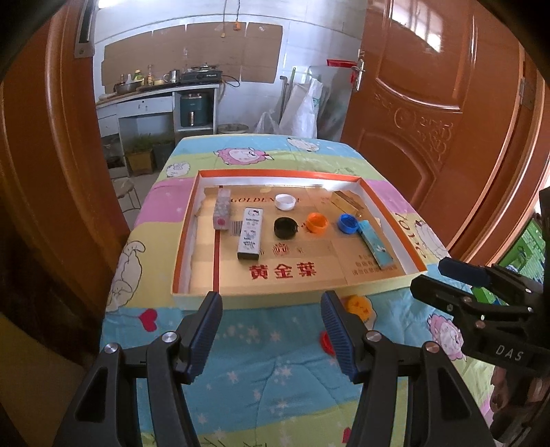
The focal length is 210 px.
what depth is the surface at (224, 256) at
(Unit: cm)
Its depth is about 24.1 cm.
As seen in the photo, which lies farther from the camera: the surface at (424, 197) or the table at (268, 395)?
The surface at (424, 197) lies farther out.
distance the shallow box at (322, 255) and the table at (268, 395)
(Unit: cm)
That's roughly 17.3 cm.
Work out how far the shallow box at (322, 255) is from the camera's viewpoint. (Unit: cm)
Its depth is about 25.9 cm.
between the surface at (236, 167) and the surface at (339, 259) which is further from camera
The surface at (236, 167).
Compare the depth of the surface at (358, 338) and the surface at (175, 239); which is closer to the camera?
That's the surface at (358, 338).
